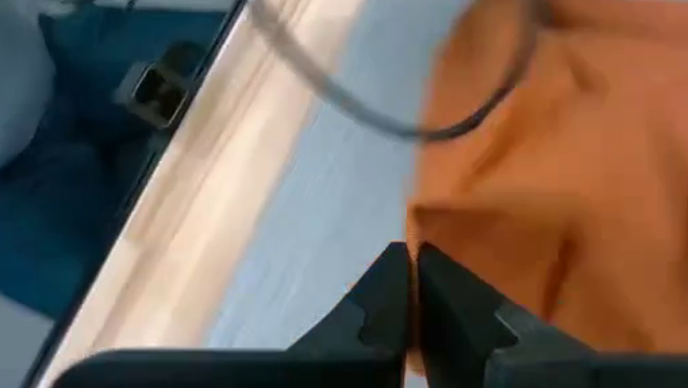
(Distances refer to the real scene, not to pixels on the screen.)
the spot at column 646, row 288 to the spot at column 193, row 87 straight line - 39.0 centimetres
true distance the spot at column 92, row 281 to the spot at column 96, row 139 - 45.7 centimetres
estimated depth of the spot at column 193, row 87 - 42.1 centimetres
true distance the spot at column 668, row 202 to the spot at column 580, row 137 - 5.0 centimetres
